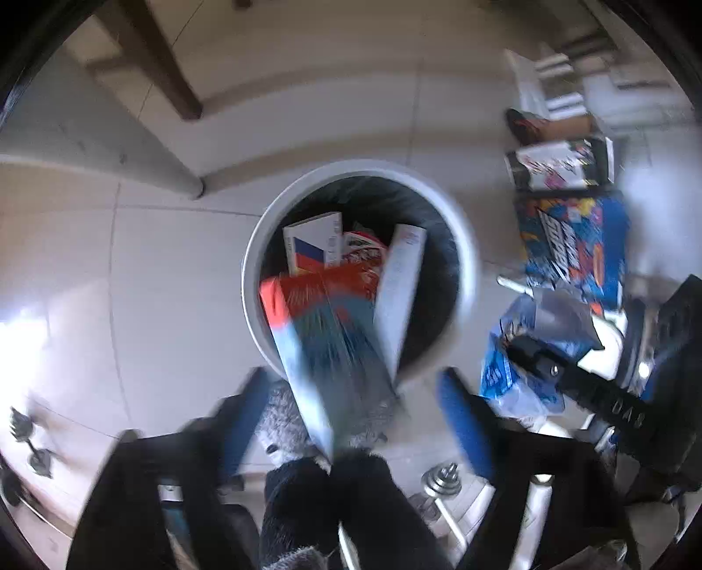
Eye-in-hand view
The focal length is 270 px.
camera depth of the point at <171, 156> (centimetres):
24.3
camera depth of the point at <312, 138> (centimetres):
44.8
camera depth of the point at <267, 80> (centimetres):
39.1
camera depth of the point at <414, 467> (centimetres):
72.0
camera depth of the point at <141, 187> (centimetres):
37.6
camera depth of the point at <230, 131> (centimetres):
40.3
